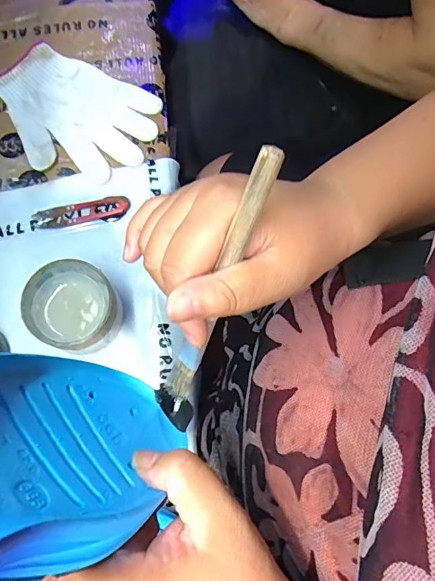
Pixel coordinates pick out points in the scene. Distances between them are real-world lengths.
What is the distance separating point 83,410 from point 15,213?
1.070 ft

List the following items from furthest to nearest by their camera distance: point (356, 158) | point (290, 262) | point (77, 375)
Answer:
point (356, 158)
point (77, 375)
point (290, 262)

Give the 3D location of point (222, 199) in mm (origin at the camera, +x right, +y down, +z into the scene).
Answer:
(2, -42, 204)

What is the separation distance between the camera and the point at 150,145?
0.504 metres

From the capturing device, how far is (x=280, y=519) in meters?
0.277

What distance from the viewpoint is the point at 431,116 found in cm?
26.5

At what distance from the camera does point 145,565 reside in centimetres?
18.5

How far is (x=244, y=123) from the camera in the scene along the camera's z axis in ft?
2.167

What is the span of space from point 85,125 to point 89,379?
365 millimetres

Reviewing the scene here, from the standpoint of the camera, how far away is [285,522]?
0.897ft

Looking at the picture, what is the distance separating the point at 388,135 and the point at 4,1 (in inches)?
21.43

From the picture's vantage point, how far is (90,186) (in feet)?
1.595

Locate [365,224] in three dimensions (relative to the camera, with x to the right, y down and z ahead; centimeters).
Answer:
(8.3, -3.7, 24.5)

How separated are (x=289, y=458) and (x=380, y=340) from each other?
9.4cm

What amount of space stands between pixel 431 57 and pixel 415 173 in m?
0.290

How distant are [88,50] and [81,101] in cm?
7.6

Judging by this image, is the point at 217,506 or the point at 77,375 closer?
the point at 217,506

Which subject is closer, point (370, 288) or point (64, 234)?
point (370, 288)

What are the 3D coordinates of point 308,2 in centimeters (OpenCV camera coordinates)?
(11.8, -37.4, 56.7)

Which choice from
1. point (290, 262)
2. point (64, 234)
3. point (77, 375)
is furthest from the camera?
point (64, 234)

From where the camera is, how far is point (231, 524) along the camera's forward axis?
0.201 meters

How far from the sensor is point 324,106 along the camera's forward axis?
661mm
